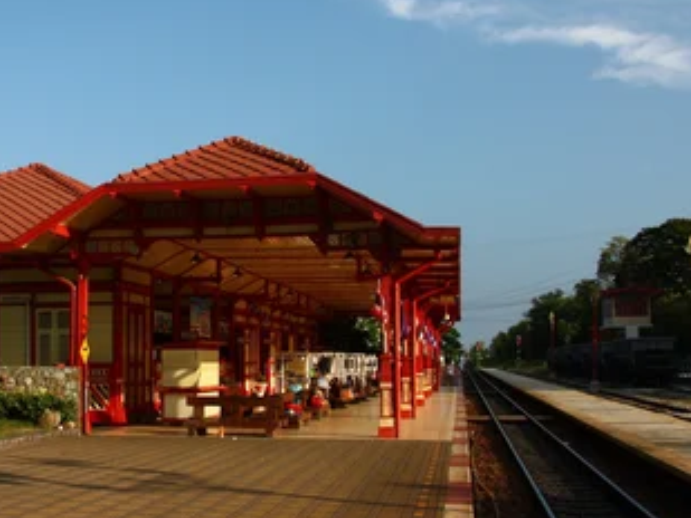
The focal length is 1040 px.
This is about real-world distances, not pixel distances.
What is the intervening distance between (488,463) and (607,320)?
184 ft

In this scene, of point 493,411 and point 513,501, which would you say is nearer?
point 513,501

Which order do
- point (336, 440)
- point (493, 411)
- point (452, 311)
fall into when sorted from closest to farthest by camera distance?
point (336, 440), point (493, 411), point (452, 311)

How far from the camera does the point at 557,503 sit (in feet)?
47.9

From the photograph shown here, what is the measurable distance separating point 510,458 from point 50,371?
348 inches

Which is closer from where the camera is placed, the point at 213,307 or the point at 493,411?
the point at 213,307

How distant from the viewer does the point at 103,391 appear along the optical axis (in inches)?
818

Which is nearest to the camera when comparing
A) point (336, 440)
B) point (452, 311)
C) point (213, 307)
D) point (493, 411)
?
point (336, 440)

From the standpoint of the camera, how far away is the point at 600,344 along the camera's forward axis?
63.6 m

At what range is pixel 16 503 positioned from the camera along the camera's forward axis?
1004 cm

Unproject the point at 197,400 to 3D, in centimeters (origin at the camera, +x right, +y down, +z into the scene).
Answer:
(-259, 250, 1817)

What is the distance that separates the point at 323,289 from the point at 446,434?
13384 mm

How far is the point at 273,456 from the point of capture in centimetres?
1504

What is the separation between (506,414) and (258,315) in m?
9.74

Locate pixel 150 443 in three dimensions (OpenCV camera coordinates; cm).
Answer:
(-317, 301, 1681)

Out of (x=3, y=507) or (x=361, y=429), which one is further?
(x=361, y=429)

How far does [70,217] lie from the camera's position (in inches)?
693

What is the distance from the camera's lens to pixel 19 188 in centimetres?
2557

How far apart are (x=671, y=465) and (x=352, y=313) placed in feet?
108

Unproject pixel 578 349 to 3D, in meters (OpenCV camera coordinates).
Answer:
(15.41, 6.05, 71.78)

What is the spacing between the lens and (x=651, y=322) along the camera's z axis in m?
77.8

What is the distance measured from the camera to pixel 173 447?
16.1 m

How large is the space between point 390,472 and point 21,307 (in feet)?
36.5
